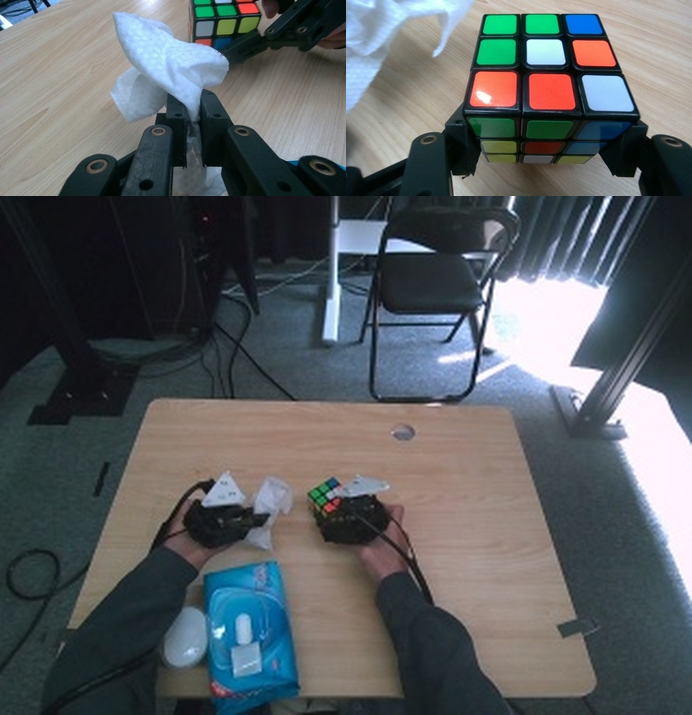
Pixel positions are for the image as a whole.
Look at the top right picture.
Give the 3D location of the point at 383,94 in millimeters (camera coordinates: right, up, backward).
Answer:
(-123, 3, -159)

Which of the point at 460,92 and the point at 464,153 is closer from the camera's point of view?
the point at 464,153

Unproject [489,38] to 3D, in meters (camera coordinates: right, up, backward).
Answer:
(-0.011, 0.022, -0.065)

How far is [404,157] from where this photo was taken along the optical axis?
12.8cm

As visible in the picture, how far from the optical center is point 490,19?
0.071 m

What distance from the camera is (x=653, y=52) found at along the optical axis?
0.188m

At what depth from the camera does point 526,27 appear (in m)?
0.068

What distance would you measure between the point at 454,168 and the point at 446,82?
0.382 feet

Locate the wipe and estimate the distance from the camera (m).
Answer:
(383, 28), 0.097 m

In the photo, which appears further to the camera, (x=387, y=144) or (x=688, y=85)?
(x=688, y=85)

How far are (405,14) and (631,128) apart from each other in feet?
0.396

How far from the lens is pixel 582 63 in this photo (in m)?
0.058

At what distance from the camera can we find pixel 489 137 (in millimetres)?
62

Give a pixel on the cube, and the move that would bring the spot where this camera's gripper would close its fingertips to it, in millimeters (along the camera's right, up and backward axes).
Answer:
(548,81), offset (0, 11, 59)

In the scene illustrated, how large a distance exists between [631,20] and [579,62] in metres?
0.218

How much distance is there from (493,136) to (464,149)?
12 millimetres

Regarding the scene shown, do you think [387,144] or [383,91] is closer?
[387,144]

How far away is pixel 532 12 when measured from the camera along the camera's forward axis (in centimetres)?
23.0

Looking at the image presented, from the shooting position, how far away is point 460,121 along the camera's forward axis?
0.062 metres
